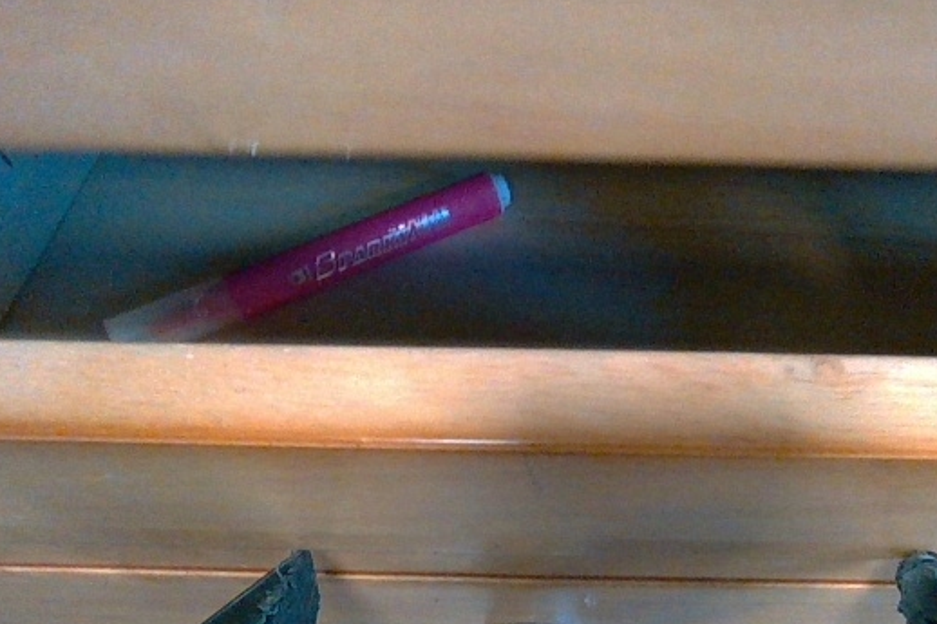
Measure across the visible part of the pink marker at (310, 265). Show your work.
True size ~ 1.4 cm
Edges: (302, 244), (319, 287)
Size in pixels = sqrt((319 - 302)**2 + (287 - 244)**2) = 46 px
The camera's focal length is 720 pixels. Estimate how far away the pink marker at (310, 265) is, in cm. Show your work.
Distance from the camera = focal length * true size / size in pixels = 720 * 1.4 / 46 = 21.9 cm
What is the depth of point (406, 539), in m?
0.10
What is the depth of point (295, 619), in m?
0.09
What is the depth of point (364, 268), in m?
0.22
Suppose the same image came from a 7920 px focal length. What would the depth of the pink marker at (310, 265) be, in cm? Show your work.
Distance from the camera = focal length * true size / size in pixels = 7920 * 1.4 / 46 = 241.0 cm
